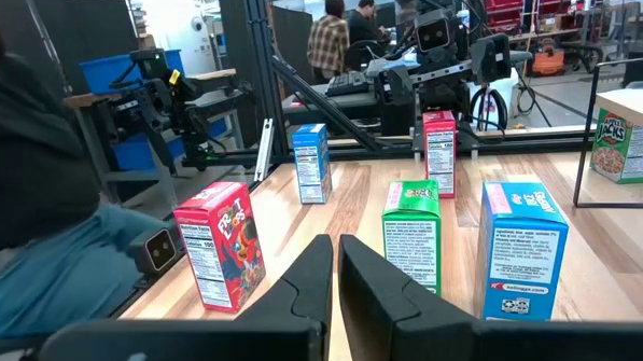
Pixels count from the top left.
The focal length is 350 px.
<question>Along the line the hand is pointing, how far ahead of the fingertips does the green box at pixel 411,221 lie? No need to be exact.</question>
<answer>About 14 centimetres, forward only.</answer>
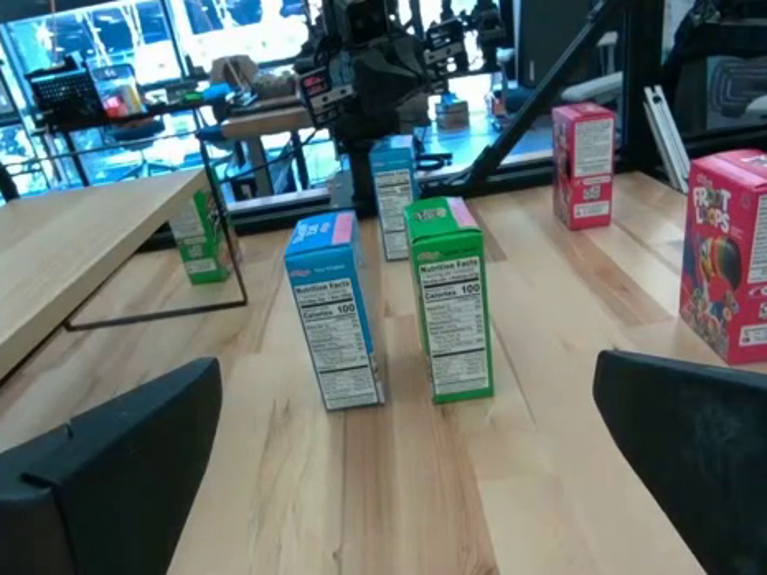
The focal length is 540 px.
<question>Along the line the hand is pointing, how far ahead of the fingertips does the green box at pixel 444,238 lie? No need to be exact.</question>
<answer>About 22 centimetres, forward only.</answer>
